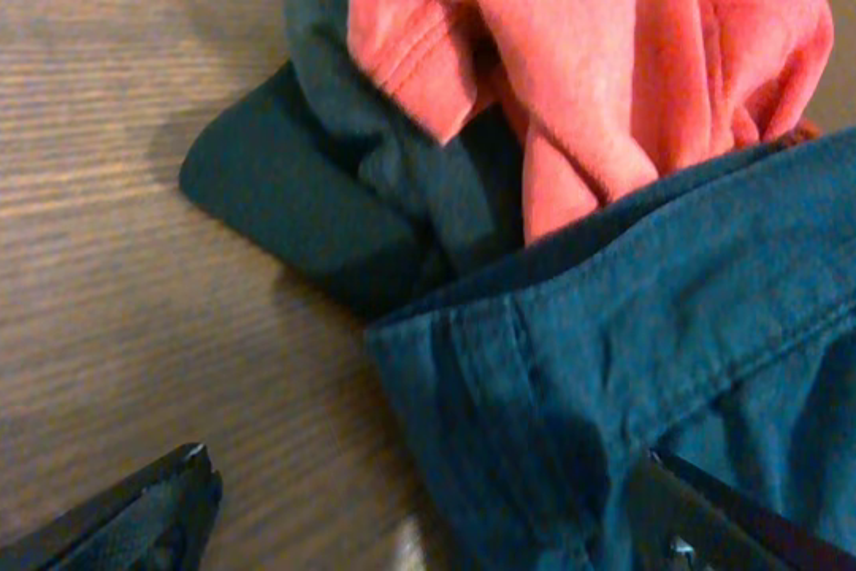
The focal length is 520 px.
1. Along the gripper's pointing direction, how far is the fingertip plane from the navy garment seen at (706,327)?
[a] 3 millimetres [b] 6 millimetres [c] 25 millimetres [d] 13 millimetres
[c] 25 millimetres
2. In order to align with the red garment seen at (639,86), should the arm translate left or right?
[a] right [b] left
[a] right
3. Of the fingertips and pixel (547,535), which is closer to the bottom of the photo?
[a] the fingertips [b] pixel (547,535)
[b] pixel (547,535)
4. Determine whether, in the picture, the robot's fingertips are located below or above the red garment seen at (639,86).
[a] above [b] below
[b] below
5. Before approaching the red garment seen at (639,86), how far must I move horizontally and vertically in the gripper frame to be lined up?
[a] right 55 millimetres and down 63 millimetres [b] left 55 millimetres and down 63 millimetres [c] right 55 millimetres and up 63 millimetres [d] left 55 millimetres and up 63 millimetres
[c] right 55 millimetres and up 63 millimetres
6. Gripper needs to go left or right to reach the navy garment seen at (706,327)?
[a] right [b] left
[a] right
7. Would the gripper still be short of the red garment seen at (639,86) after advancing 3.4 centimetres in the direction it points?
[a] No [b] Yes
[b] Yes
